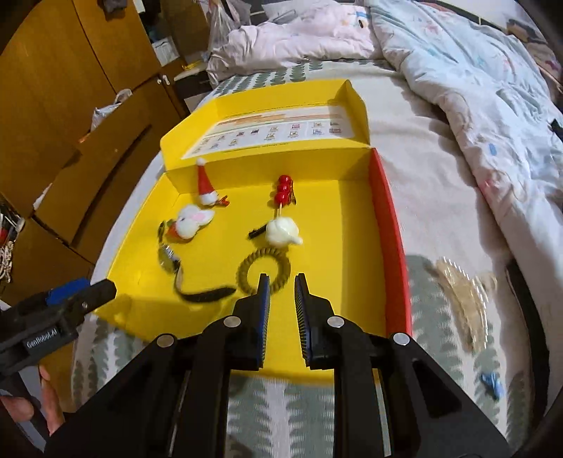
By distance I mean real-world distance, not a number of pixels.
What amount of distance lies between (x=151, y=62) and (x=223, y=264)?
5.183 feet

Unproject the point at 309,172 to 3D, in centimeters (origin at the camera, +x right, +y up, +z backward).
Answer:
(4.4, 7.5, -29.1)

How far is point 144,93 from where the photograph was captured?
1025 mm

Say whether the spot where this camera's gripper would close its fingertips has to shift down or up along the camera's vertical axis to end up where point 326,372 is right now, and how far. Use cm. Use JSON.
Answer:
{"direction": "down", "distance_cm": 9.0}

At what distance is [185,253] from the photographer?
27.4 cm

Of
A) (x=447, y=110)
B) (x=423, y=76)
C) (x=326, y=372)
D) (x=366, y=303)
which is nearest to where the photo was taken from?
(x=326, y=372)

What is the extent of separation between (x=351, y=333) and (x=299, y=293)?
0.121 feet

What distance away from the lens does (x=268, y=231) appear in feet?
0.73

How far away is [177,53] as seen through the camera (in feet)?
4.02

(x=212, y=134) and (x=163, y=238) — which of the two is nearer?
(x=163, y=238)

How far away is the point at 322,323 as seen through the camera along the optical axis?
0.08m

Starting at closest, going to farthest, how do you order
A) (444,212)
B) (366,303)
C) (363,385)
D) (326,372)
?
(363,385)
(326,372)
(366,303)
(444,212)

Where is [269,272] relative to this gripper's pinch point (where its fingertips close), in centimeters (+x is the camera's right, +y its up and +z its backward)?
(-1.0, -1.2, -9.8)

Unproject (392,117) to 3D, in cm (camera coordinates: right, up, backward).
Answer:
(21.8, 20.6, -33.5)

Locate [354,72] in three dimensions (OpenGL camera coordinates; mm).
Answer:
(231, 462, -506)

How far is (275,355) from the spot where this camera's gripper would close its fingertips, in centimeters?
9.2

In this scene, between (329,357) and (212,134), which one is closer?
(329,357)

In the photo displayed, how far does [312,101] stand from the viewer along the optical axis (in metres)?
0.43

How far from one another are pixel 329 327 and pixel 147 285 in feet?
0.90

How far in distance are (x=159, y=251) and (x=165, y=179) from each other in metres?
0.12

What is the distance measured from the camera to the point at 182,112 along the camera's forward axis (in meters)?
1.43

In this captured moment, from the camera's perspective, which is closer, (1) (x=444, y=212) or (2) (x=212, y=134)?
(1) (x=444, y=212)

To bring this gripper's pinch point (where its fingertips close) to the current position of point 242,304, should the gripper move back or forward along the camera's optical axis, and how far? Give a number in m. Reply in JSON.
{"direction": "back", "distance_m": 0.036}

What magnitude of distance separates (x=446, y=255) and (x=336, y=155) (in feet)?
0.61

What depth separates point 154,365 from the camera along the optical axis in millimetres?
52

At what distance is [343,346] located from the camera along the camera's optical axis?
0.211ft

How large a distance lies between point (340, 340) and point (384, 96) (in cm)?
55.5
